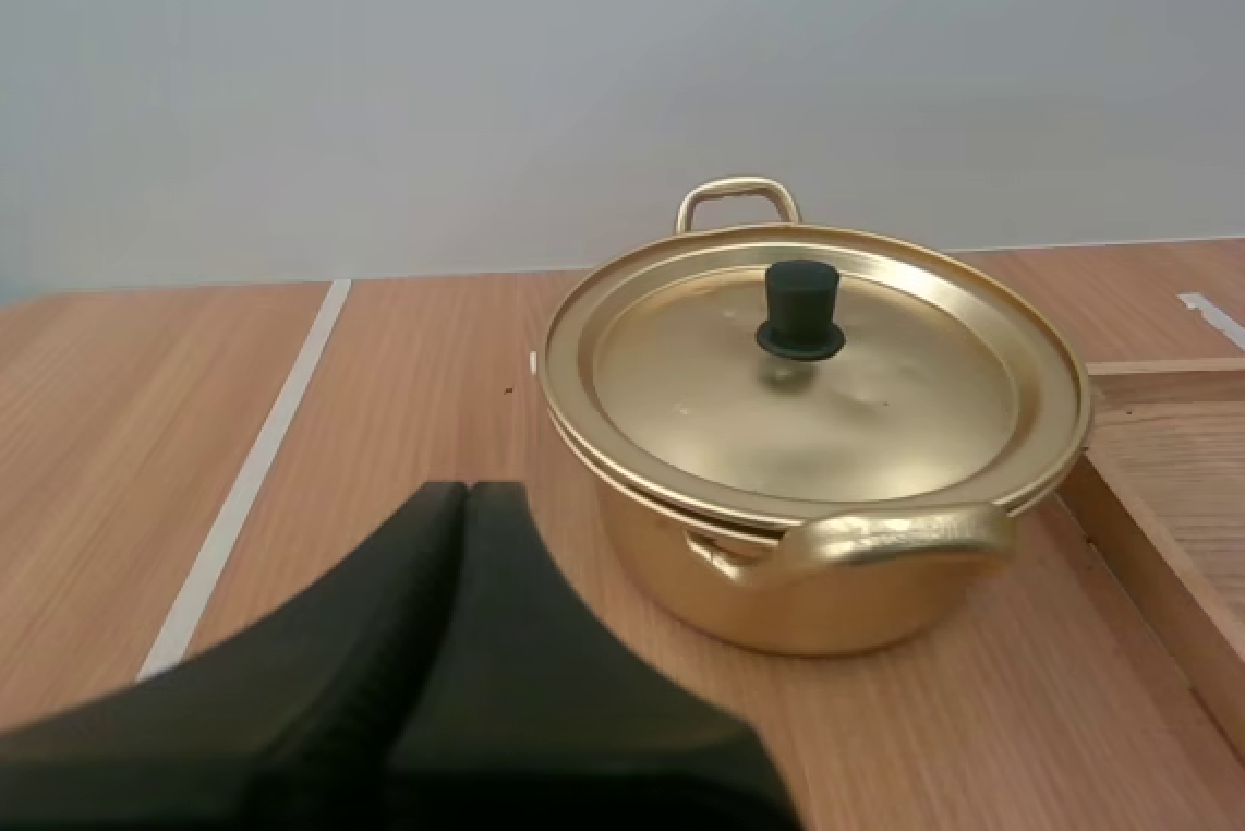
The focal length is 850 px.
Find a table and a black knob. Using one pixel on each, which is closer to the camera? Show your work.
Table: at (70, 441), depth ≈ 37.8 cm
Black knob: at (799, 310), depth ≈ 26.3 cm
Depths: 26.3 < 37.8
Answer: black knob
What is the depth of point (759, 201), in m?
0.471
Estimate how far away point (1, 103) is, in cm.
44.6
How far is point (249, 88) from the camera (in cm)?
44.1
